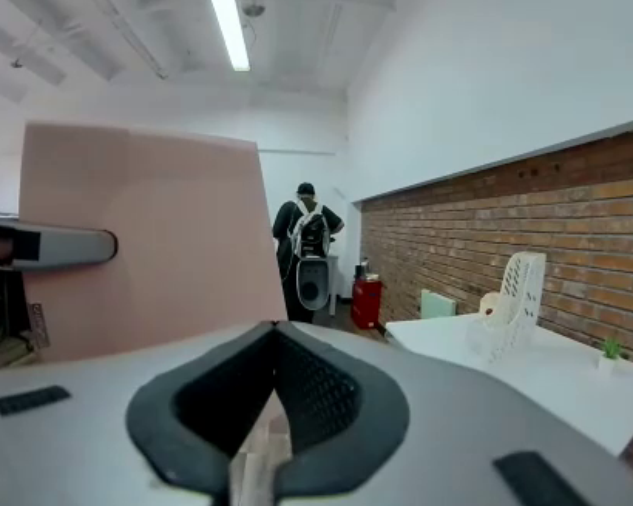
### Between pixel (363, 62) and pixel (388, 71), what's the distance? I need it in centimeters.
It's about 82.8 cm.

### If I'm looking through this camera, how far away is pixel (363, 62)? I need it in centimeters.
226.5 cm.

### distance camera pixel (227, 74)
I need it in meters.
About 2.728 m.

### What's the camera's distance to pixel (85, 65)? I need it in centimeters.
Around 176.4 cm.

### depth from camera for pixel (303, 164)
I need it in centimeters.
The depth is 308.6 cm.

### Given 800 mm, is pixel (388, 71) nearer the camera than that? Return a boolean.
False

